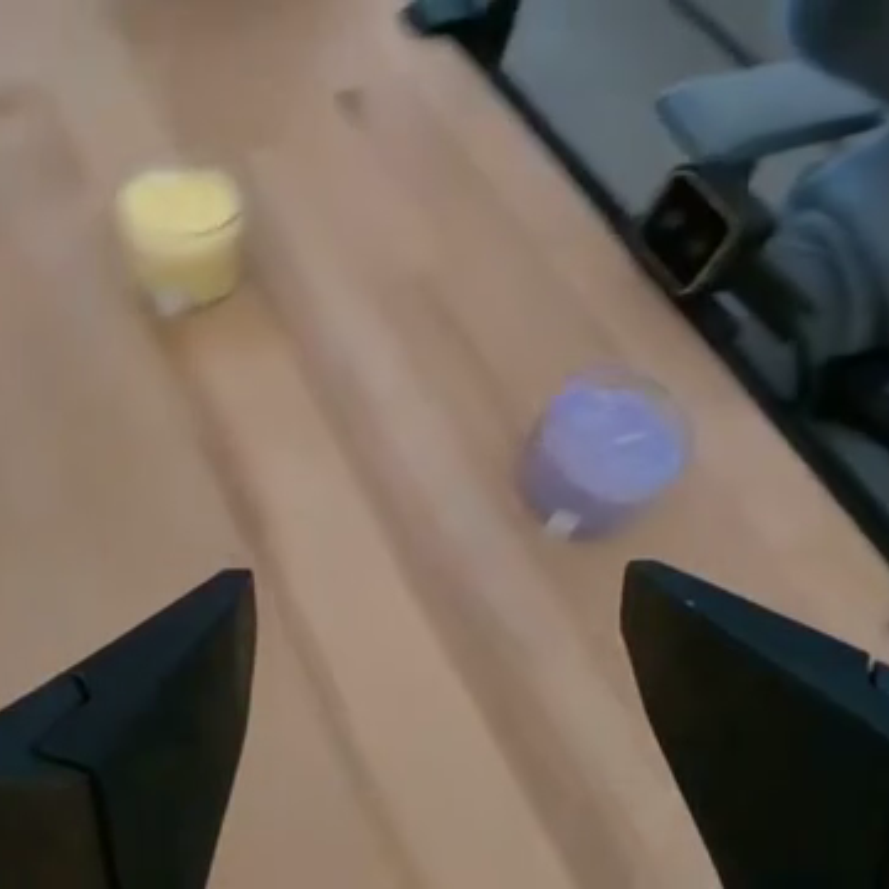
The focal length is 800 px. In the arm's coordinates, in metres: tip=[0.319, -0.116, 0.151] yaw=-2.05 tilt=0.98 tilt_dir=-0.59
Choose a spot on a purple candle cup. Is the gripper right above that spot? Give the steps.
Purple candle cup: at (606, 445)
Going straight down, the gripper lands at: (312, 819)
Error right in the image ~ 0.095 m
Error up in the image ~ 0.116 m
Image right, in the arm's axes = (cos(yaw), sin(yaw)) = (cos(-2.05), sin(-2.05)) = (-0.461, -0.887)
Image up, in the arm's axes = (-sin(yaw), cos(yaw)) = (0.887, -0.461)
Move = error right * image right + error up * image up = 0.095 * (-0.461, -0.887) + 0.116 * (0.887, -0.461) = (0.059, -0.138) m
Target = tip + move = (0.319, -0.116) + (0.059, -0.138) = (0.378, -0.254) m
Distance to move = sqrt(0.059**2 + (-0.138)**2) = 0.150 m
Lined up (within 0.02 m)? 0.150 >= 0.02, so no
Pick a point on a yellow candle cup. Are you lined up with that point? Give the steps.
Yellow candle cup: at (181, 233)
Going straight down, the gripper lands at: (312, 819)
Error right in the image ~ -0.061 m
Error up in the image ~ 0.193 m
Image right, in the arm's axes = (cos(yaw), sin(yaw)) = (cos(-2.05), sin(-2.05)) = (-0.461, -0.887)
Image up, in the arm's axes = (-sin(yaw), cos(yaw)) = (0.887, -0.461)
Move = error right * image right + error up * image up = -0.061 * (-0.461, -0.887) + 0.193 * (0.887, -0.461) = (0.199, -0.035) m
Target = tip + move = (0.319, -0.116) + (0.199, -0.035) = (0.518, -0.151) m
Distance to move = sqrt(0.199**2 + (-0.035)**2) = 0.202 m
Lined up (within 0.02 m)? 0.202 >= 0.02, so no
